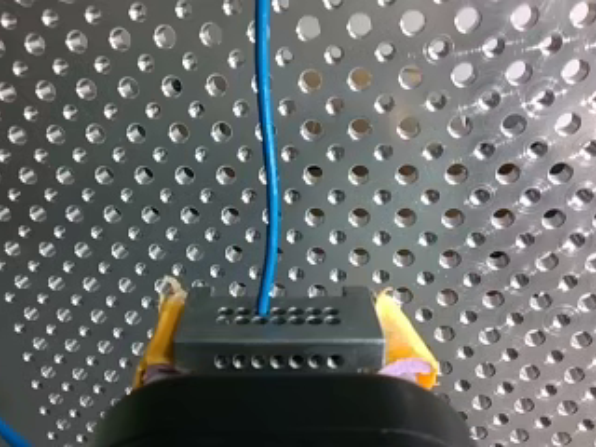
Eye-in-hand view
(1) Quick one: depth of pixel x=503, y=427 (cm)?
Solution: Looking through the camera, pixel x=503, y=427 is about 29.0 centimeters away.
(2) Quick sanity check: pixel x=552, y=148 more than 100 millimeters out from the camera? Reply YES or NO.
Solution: YES
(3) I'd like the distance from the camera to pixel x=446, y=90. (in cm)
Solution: The depth of pixel x=446, y=90 is 22.8 centimeters.
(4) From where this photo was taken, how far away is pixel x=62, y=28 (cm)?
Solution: The depth of pixel x=62, y=28 is 23.8 centimeters.
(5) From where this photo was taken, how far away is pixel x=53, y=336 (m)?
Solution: The distance between the lens and pixel x=53, y=336 is 0.308 meters.
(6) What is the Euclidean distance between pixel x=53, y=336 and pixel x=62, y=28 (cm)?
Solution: A string stretched from pixel x=53, y=336 to pixel x=62, y=28 would measure 16.7 centimeters.
